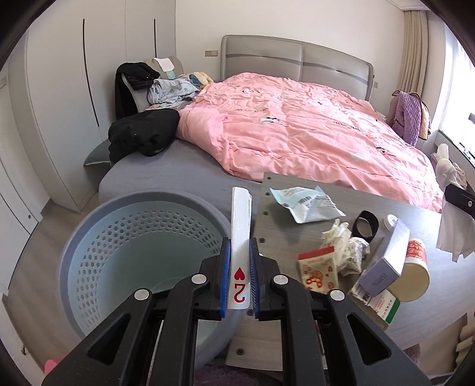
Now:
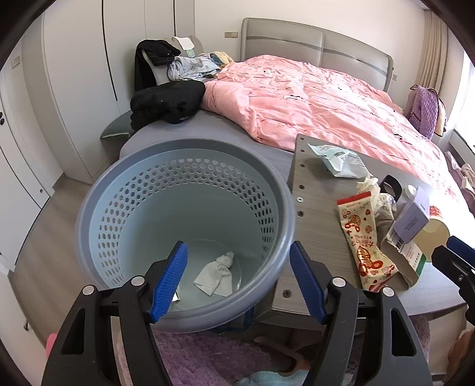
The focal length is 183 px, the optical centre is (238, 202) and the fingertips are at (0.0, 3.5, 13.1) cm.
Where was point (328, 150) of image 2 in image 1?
[292, 196]
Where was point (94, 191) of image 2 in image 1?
[69, 245]
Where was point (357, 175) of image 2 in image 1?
[326, 217]
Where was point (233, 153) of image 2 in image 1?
[193, 207]
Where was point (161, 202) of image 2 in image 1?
[133, 248]
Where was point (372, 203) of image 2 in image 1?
[335, 258]
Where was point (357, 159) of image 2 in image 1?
[326, 199]
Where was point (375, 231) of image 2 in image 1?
[337, 287]
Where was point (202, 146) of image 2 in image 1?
[165, 199]
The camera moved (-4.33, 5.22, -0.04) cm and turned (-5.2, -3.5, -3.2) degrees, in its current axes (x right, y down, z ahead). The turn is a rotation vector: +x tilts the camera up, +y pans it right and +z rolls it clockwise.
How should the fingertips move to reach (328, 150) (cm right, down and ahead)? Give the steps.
Same point in image 1: (292, 196)
Lens distortion: too large to triangulate
Depth ≈ 24.5 cm
Right of the camera ≈ 13.6 cm
Down from the camera ≈ -7.9 cm
From the fingertips = (right, down, depth) - fingertips = (13.6, -7.9, 24.5) - (0.0, 3.5, 13.1) = (13.6, -11.4, 11.4) cm
Between the fingers? no
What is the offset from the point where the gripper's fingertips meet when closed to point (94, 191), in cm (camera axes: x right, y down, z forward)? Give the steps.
Same point in image 1: (69, 245)
Lens distortion: too large to triangulate
Depth ≈ 18.9 cm
Right of the camera ≈ -19.4 cm
Down from the camera ≈ -1.5 cm
From the fingertips = (right, down, depth) - fingertips = (-19.4, -1.5, 18.9) - (0.0, 3.5, 13.1) = (-19.4, -5.0, 5.8) cm
Between the fingers? no
